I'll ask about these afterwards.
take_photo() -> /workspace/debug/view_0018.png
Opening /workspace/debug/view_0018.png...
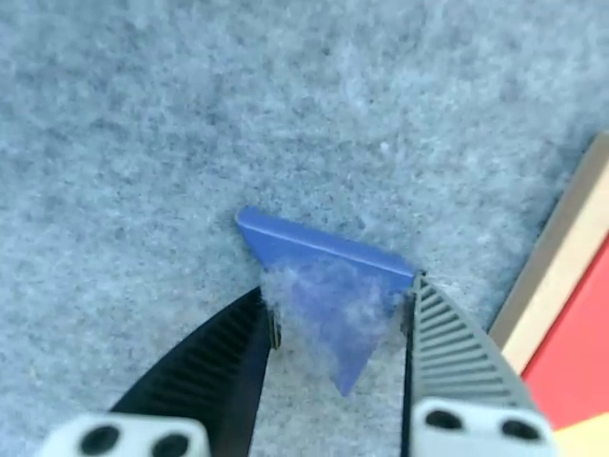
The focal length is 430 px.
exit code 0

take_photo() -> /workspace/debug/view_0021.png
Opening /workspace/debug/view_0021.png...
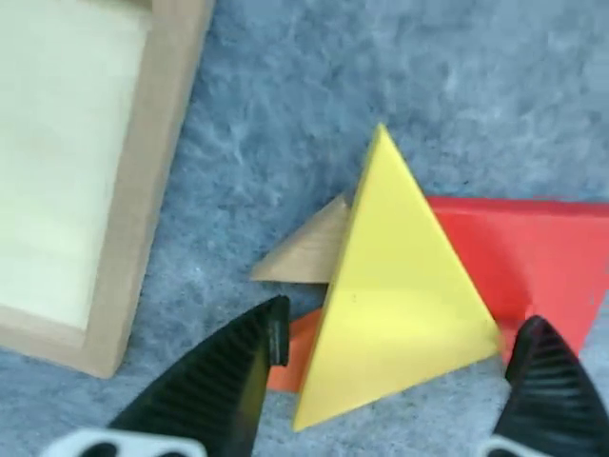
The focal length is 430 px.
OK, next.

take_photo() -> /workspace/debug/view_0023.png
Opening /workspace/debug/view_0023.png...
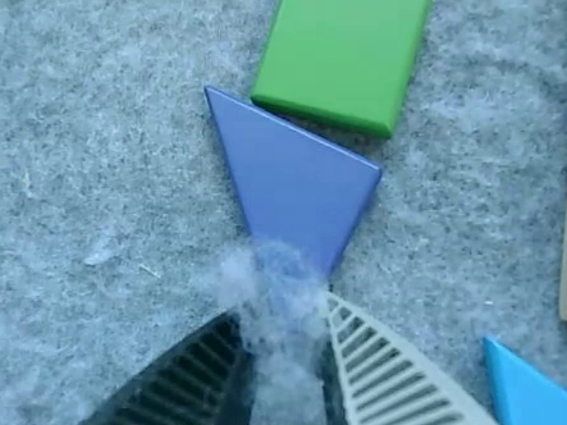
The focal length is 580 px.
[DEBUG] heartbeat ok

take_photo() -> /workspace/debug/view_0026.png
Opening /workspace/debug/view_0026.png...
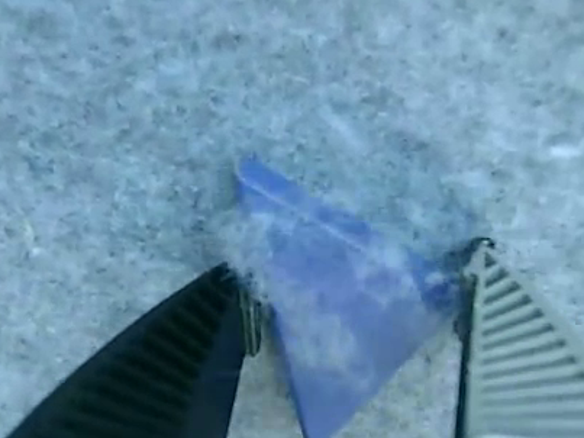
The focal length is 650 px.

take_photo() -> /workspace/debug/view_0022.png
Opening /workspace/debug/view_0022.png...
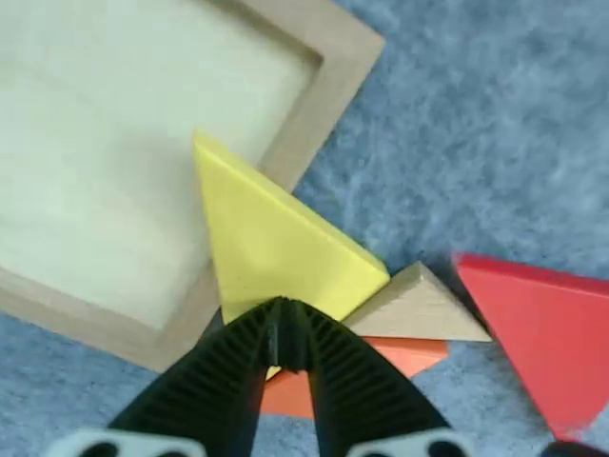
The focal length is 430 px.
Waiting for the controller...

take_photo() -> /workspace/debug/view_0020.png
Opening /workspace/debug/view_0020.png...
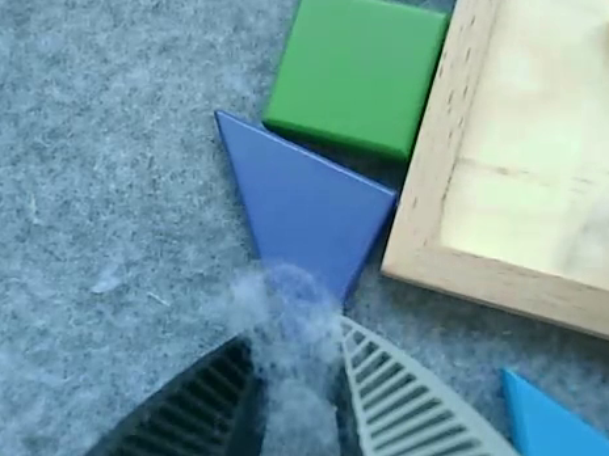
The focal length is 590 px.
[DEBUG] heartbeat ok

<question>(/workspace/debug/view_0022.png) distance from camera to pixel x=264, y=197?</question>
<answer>The camera is separated from pixel x=264, y=197 by 4.0 in.</answer>
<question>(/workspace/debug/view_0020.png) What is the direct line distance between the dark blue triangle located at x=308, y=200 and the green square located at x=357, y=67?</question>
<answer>From the dark blue triangle located at x=308, y=200 to the green square located at x=357, y=67 it is 1.3 in.</answer>
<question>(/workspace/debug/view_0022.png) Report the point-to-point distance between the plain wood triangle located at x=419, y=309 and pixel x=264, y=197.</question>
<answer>The straight-line distance between the plain wood triangle located at x=419, y=309 and pixel x=264, y=197 is 2.2 in.</answer>
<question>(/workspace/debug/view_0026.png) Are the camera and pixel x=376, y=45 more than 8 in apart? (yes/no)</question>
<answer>no</answer>
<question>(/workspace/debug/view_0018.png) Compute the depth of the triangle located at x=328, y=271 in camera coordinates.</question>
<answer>The camera is separated from the triangle located at x=328, y=271 by 4.2 in.</answer>
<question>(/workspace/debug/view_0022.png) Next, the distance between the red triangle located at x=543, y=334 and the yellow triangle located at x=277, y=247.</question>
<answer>Taking depth into account, the red triangle located at x=543, y=334 and the yellow triangle located at x=277, y=247 are 3.2 in apart.</answer>
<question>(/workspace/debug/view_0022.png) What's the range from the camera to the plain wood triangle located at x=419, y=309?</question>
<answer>The camera is separated from the plain wood triangle located at x=419, y=309 by 4.8 in.</answer>
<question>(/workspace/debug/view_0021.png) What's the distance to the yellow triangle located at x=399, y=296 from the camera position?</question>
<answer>The yellow triangle located at x=399, y=296 is at a depth of 4.2 in.</answer>
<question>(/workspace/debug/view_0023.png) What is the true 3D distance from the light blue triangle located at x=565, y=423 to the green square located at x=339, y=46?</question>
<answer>Measured point to point, the light blue triangle located at x=565, y=423 and the green square located at x=339, y=46 are 3.7 in apart.</answer>
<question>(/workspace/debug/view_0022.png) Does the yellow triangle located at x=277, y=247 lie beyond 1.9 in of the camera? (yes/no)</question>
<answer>yes</answer>
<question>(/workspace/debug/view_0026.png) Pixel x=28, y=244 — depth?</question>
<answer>The camera is separated from pixel x=28, y=244 by 4.7 in.</answer>
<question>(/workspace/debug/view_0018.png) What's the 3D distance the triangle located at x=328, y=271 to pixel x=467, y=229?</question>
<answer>distance from the triangle located at x=328, y=271 to pixel x=467, y=229 is roughly 1.4 in</answer>
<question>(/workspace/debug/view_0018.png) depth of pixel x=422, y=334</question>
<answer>Along the camera's viewing axis, pixel x=422, y=334 is 3.8 in out.</answer>
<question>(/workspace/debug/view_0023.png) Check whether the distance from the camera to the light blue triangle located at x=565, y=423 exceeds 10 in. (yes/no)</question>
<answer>no</answer>
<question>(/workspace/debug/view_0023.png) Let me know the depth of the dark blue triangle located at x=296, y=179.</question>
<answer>The depth of the dark blue triangle located at x=296, y=179 is 5.1 in.</answer>
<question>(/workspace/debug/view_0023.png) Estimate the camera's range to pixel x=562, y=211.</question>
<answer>The scene depth at pixel x=562, y=211 is 5.2 in.</answer>
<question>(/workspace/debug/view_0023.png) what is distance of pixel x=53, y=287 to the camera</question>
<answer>Pixel x=53, y=287 sits 5.6 in from the camera.</answer>
